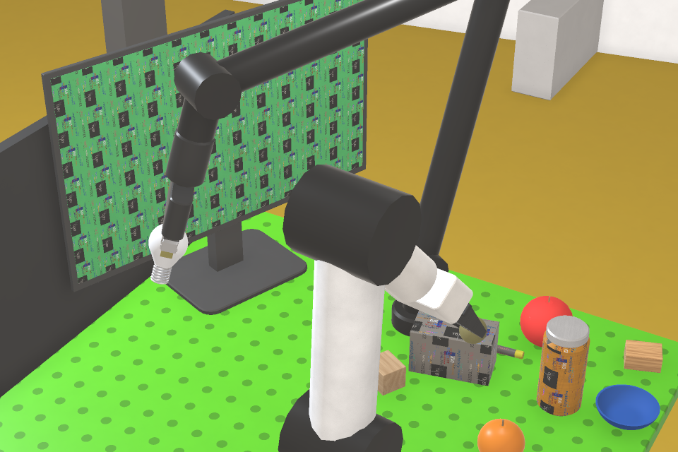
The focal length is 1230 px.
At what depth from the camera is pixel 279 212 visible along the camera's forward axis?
3757 mm

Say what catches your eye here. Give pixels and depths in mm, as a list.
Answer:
- block (390, 373): 1842 mm
- box (450, 351): 1860 mm

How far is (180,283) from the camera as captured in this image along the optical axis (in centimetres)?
208.4

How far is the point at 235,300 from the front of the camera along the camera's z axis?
204.3cm

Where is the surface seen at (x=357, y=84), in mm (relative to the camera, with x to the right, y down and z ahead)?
(31, -244, 2129)

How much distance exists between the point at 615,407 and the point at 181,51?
2.743 ft

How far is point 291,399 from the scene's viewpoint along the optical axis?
1848 millimetres

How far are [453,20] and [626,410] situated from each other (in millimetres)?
3250

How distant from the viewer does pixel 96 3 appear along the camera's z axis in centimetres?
514.6

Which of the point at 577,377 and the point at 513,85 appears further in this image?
the point at 513,85

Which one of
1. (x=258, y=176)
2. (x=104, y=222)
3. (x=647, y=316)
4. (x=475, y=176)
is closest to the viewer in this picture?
(x=104, y=222)

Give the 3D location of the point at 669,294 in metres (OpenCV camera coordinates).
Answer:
(0.911, 0.190, 3.400)

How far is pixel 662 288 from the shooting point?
3.426 m

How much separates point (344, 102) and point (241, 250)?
311 mm

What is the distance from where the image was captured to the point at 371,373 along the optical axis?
4.747 ft

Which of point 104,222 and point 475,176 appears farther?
point 475,176

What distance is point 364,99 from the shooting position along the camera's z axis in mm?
2159

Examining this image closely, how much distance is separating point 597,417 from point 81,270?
2.661ft
